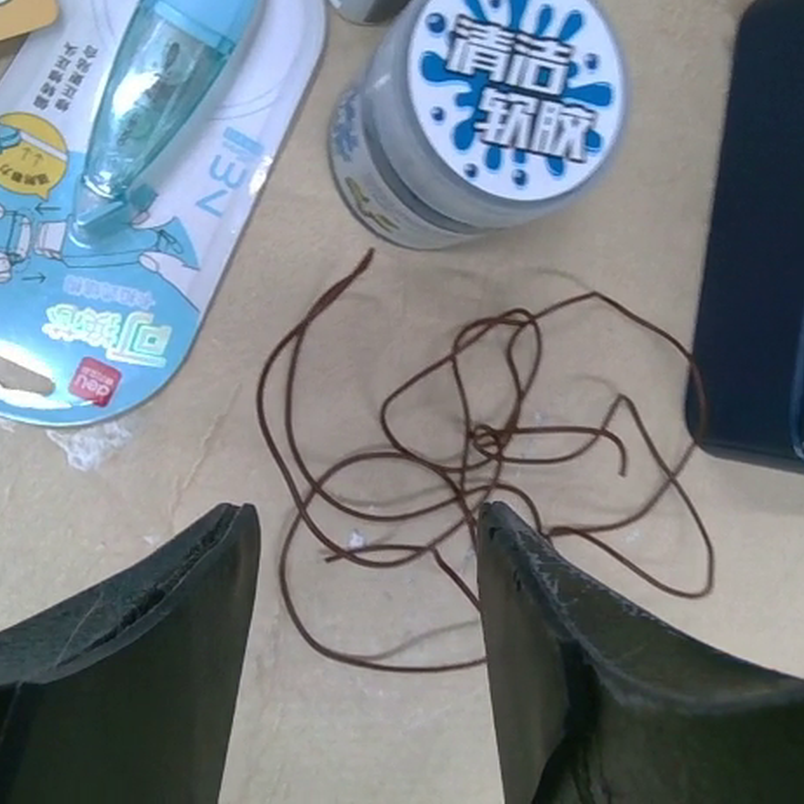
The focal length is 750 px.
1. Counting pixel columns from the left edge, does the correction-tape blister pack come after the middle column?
no
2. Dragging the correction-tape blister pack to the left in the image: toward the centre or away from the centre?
away from the centre
